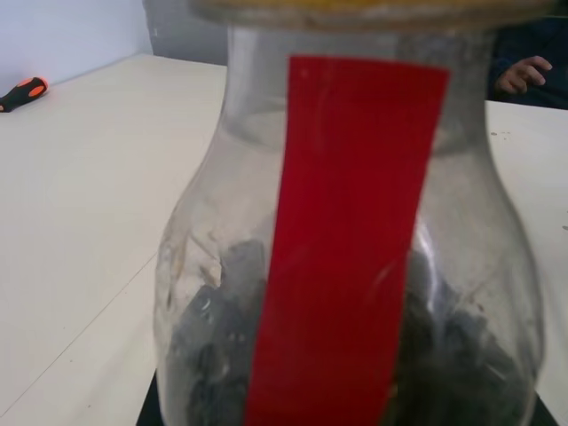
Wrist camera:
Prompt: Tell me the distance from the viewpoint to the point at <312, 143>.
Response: 11.3 cm or so.

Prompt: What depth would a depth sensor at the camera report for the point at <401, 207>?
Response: Roughly 11.5 cm from the viewpoint.

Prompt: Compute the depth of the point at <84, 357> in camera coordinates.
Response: Maybe 19.6 cm.

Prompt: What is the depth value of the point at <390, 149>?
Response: 12.3 cm, roughly.

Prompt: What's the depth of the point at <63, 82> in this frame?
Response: About 59.8 cm.

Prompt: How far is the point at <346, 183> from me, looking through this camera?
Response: Somewhere near 10.8 cm.

